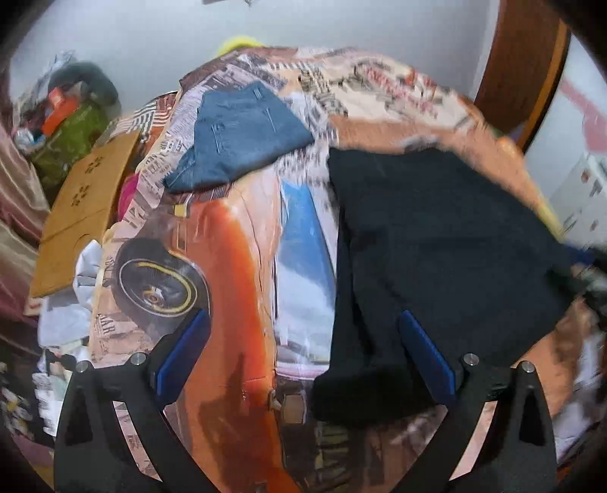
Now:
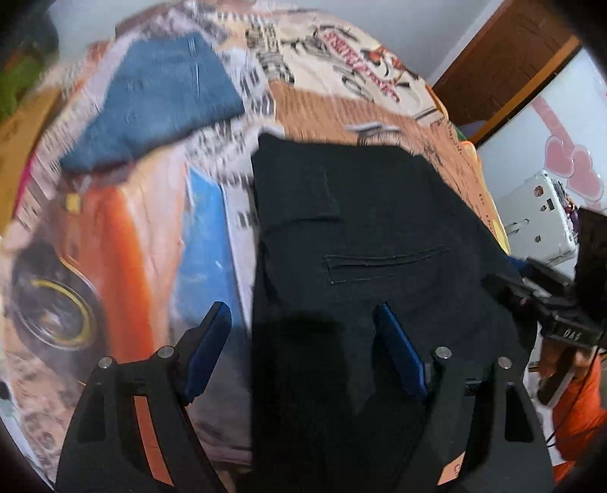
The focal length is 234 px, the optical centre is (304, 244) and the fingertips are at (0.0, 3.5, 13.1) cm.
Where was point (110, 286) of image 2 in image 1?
[215, 266]
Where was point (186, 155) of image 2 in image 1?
[276, 173]
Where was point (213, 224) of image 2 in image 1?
[305, 209]
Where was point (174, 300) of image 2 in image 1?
[276, 263]
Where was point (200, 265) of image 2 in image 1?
[297, 233]
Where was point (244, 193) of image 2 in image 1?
[325, 189]
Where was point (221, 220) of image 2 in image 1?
[311, 207]
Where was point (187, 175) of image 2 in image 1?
[280, 185]
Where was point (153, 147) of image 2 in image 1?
[248, 171]
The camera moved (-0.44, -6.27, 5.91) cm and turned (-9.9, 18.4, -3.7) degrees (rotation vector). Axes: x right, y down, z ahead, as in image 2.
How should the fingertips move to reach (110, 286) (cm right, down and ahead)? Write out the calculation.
Match in image 1: (215, 266)
Lens distortion: too large to triangulate
Depth: about 15.3 cm
Right of the camera: about -17.5 cm
Down from the camera: about 3.8 cm
From the fingertips = (right, down, depth) - fingertips = (-17.5, 3.8, 15.3) - (0.0, 3.5, 13.1) = (-17.5, 0.3, 2.2) cm
Would closing now pinch that exact spot? no
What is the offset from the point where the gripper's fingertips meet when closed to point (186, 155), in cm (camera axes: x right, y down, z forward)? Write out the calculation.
Match in image 1: (276, 173)
Lens distortion: too large to triangulate
Depth: about 20.2 cm
Right of the camera: about -12.0 cm
Down from the camera: about -9.0 cm
From the fingertips = (right, down, depth) - fingertips = (-12.0, -9.0, 20.2) - (0.0, 3.5, 13.1) = (-12.0, -12.5, 7.1) cm
Would closing now pinch that exact spot? no
